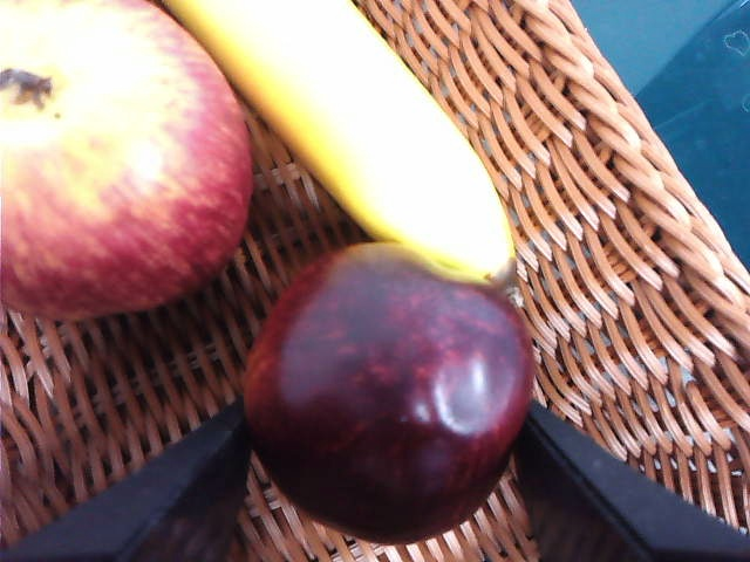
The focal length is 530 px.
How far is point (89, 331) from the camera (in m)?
0.148
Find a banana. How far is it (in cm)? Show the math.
Position in the image: (353, 130)
Opposite edges: (305, 165), (412, 73)
Size in the image = sqrt((412 - 305)**2 + (165 - 73)**2) = 141 px
True size ~ 3.7 cm
Distance = focal length * true size / size in the image = 530 * 3.7 / 141 = 13.9 cm
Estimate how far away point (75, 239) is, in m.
0.097
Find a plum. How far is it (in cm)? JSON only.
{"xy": [389, 390], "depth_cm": 8.8}
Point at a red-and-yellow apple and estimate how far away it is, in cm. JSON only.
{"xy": [111, 153], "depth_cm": 9.7}
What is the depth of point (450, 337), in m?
0.093
